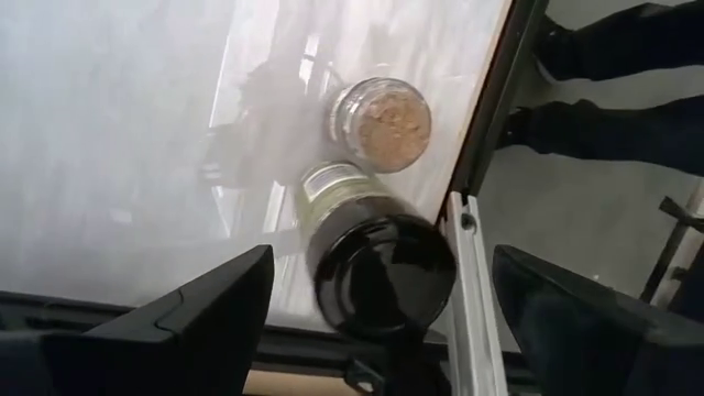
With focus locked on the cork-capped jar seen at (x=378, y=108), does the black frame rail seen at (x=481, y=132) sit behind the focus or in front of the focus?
behind the focus

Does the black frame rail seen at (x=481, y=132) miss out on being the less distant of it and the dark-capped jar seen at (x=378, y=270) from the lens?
yes

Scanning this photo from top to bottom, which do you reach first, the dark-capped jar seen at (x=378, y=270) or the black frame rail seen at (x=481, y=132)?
the black frame rail

